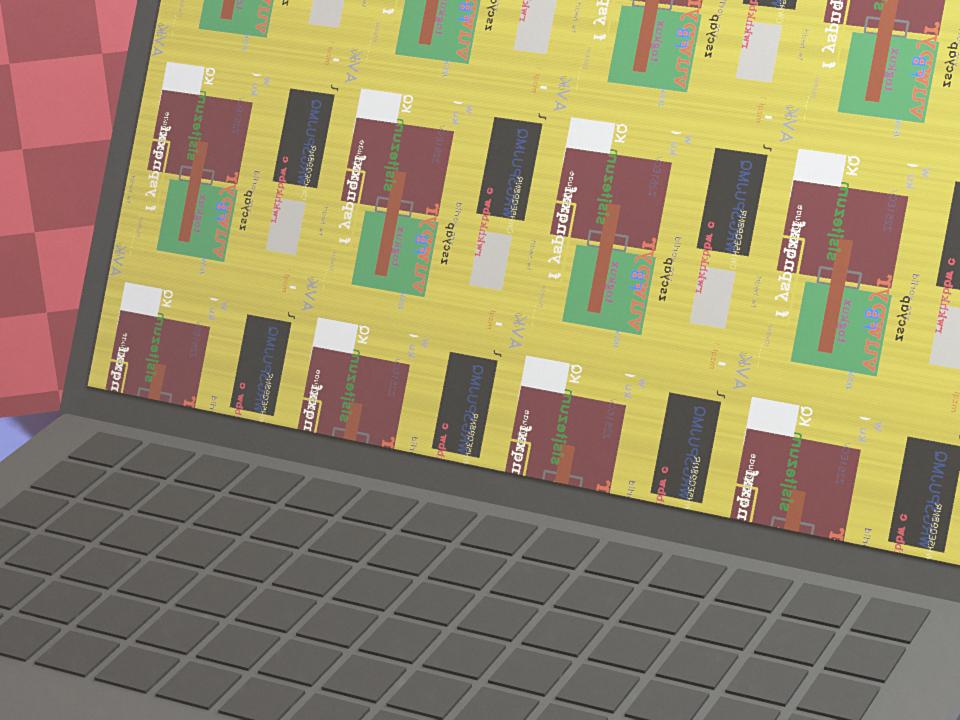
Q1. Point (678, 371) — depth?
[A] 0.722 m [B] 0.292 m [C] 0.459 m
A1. [A]

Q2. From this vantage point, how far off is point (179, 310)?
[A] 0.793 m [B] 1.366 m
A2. [A]

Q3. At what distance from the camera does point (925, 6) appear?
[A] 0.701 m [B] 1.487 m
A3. [A]

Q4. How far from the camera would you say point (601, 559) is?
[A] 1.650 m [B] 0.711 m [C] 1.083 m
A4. [B]

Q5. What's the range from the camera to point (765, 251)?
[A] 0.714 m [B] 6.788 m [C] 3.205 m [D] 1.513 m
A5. [A]

